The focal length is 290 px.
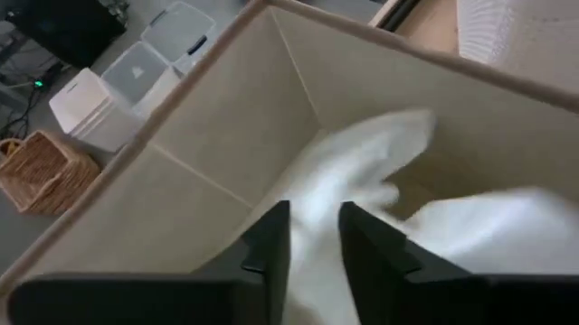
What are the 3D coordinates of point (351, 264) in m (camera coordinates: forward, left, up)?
(0.090, -0.018, -0.030)

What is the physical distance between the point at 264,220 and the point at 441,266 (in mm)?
46

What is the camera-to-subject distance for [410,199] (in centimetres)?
31.9

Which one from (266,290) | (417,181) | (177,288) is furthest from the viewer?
(417,181)

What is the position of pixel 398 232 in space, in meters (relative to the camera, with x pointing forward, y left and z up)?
(0.078, -0.028, -0.018)

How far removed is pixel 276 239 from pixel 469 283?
45 millimetres

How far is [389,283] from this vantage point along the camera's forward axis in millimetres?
64

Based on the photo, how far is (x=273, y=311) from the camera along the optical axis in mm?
68

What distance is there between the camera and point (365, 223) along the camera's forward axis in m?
0.084

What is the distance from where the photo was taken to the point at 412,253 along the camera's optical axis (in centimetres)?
6.7

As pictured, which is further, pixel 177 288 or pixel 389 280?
pixel 389 280

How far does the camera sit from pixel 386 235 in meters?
0.076

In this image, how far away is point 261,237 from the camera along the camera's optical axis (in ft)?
0.241

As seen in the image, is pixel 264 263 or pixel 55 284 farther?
pixel 264 263

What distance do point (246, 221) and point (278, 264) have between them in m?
0.299

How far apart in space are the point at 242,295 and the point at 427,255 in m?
0.046

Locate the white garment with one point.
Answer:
(312, 208)

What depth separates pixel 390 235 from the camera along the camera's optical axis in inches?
3.00
